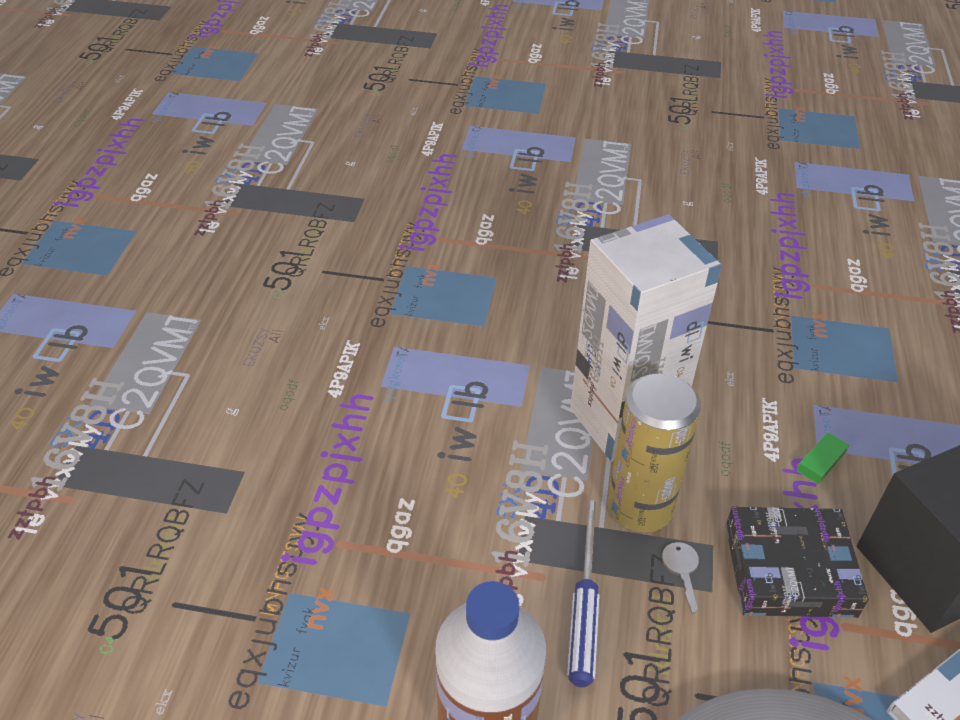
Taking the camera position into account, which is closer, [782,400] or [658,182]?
[782,400]

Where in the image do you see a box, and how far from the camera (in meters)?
[795, 562], 0.723 meters

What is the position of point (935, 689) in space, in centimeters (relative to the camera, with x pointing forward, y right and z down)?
(66.8, 31.2, 22.5)

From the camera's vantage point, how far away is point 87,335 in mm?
917

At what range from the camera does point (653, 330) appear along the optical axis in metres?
0.721

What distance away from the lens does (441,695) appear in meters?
0.594

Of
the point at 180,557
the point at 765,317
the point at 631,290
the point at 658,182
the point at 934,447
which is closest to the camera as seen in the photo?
the point at 631,290

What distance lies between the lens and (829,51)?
131.5 centimetres

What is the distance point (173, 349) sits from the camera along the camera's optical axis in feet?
2.972

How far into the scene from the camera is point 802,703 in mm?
657

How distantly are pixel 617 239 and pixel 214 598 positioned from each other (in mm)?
401

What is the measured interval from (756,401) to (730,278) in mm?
167

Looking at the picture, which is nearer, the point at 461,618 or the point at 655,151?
the point at 461,618

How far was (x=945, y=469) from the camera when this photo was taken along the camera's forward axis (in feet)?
2.294

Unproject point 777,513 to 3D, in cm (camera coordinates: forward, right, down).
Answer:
(75.3, 22.9, 11.8)

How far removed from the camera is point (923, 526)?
686 mm

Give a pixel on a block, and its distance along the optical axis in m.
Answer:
[822,458], 0.813 m

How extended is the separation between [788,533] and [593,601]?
16.1cm

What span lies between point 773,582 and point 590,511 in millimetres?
146
